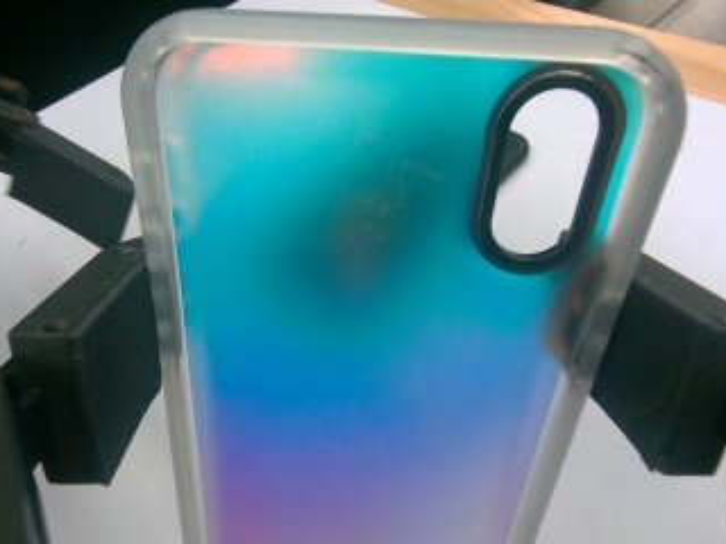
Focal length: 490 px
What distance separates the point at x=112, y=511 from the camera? 20.6 cm.
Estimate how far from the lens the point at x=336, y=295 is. 7.4 cm.
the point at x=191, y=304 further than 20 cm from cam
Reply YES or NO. NO.
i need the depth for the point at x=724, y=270 24.8 cm.
